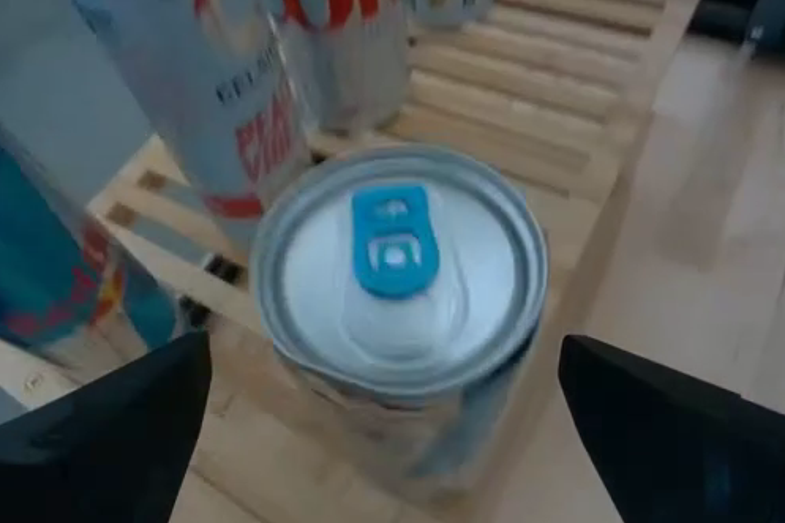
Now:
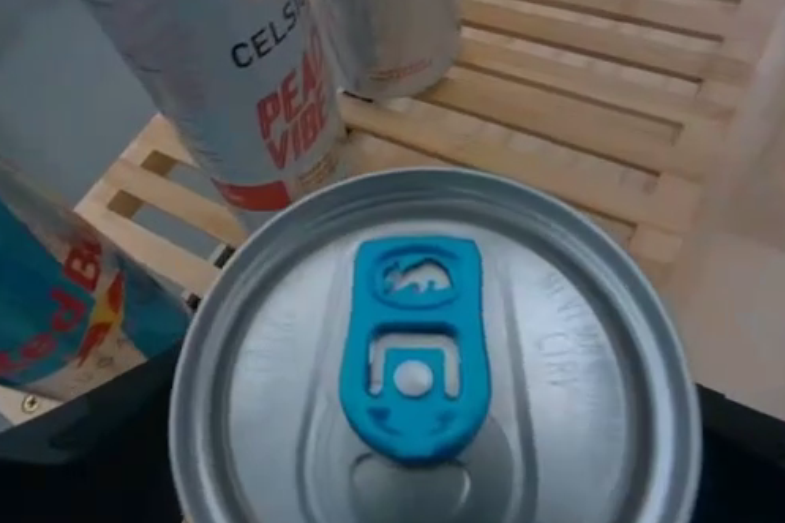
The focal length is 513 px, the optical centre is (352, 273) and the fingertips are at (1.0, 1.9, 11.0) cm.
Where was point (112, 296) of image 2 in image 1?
[116, 278]
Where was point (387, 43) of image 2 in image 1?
[350, 84]
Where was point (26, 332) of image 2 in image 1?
[48, 300]
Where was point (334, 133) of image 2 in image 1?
[297, 155]
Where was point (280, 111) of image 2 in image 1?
[254, 137]
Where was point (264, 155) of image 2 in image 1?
[240, 171]
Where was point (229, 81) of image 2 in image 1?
[213, 113]
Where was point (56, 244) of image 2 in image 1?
[77, 232]
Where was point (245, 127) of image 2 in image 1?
[225, 148]
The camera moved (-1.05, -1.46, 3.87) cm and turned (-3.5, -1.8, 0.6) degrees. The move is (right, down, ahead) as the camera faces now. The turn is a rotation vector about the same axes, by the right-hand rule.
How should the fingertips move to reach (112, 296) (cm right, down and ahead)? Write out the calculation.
Match in image 1: (116, 278)
Lens distortion: small
With the camera's turn undone = (116, 278) rotated by (3.5, 1.8, -0.6) degrees = (135, 249)
Shift in y = 249 - 296 = -47 px
Pixels from centre = 249 - 273 = -24 px
Depth = (focal length × move down - pixels from centre × move ahead) / shift = (513 × (-1.46) - (-24) × 3.87) / (-47) = (-748.98 - (-92.88)) / (-47) = -656.1 / (-47) = 14.0 cm
Right of the camera = (x - centre x) × depth / focal length = (112 - 352) × 14.0 / 513 = -6.5 cm
Down from the camera = (y - centre y) × depth / focal length = (296 - 273) × 14.0 / 513 = 0.6 cm
Offset = (right, down, depth) - fingertips = (-6.5, 0.6, 14.0) - (1.0, 1.9, 11.0) = (-7.5, -1.3, 3.0) cm
Between the fingers? no
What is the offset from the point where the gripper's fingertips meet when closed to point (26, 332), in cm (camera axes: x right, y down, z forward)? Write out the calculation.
Match in image 1: (48, 300)
Lens distortion: small
With the camera's turn undone = (48, 300) rotated by (3.5, 1.8, -0.6) degrees = (70, 271)
Shift in y = 271 - 332 = -61 px
Pixels from centre = 271 - 273 = -2 px
Depth = (focal length × move down - pixels from centre × move ahead) / shift = (513 × (-1.46) - (-2) × 3.87) / (-61) = (-748.98 - (-7.74)) / (-61) = -741.24 / (-61) = 12.2 cm
Right of the camera = (x - centre x) × depth / focal length = (26 - 352) × 12.2 / 513 = -7.8 cm
Down from the camera = (y - centre y) × depth / focal length = (332 - 273) × 12.2 / 513 = 1.4 cm
Offset = (right, down, depth) - fingertips = (-7.8, 1.4, 12.2) - (1.0, 1.9, 11.0) = (-8.8, -0.5, 1.2) cm
Between the fingers? no
